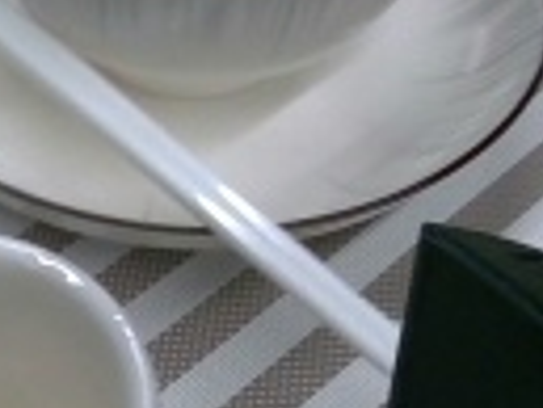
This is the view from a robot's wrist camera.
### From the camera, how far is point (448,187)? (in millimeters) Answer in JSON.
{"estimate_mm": 261}

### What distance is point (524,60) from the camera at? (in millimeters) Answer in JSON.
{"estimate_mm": 249}

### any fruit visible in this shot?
No, there's no fruit in view.

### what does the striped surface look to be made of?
It looks like woven fabric or a similar woven material.

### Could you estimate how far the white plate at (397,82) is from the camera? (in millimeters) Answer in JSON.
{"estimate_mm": 269}

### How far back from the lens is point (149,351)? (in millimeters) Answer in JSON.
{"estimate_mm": 213}

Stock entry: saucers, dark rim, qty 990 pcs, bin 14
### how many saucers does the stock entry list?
The entry lists 990 pcs.

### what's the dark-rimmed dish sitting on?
a striped mat or cloth

